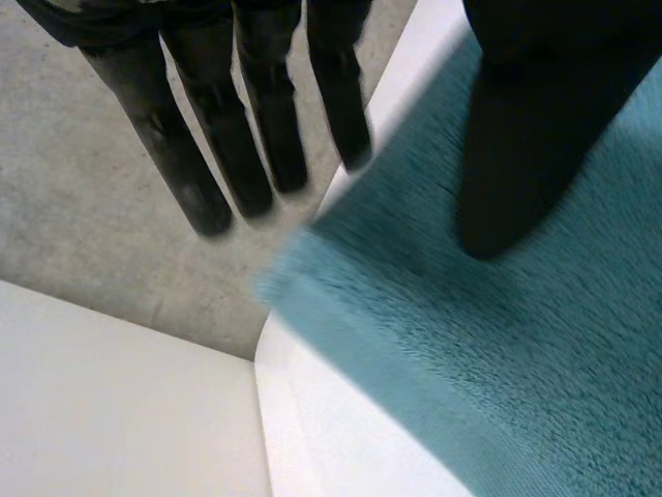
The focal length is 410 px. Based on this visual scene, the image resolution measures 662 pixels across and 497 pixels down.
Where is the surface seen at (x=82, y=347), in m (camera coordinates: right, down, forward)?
(-0.253, 0.097, 0.408)

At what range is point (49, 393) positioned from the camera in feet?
1.074

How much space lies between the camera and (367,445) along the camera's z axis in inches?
9.30

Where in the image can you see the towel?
[497, 351]

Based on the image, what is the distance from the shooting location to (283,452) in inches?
13.27

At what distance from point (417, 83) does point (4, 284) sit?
502 mm

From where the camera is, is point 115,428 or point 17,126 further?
point 17,126

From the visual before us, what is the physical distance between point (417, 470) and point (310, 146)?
1.341ft

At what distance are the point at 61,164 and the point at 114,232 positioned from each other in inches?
3.65

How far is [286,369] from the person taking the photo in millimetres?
411

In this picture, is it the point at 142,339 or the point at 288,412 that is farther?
the point at 142,339

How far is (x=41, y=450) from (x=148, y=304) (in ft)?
0.822

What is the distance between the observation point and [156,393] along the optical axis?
39.0cm

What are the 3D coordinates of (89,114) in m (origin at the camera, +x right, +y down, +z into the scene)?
(-0.271, -0.154, 0.449)

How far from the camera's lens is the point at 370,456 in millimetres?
230

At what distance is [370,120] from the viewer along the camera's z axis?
48.2cm

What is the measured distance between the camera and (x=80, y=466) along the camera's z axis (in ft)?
0.907
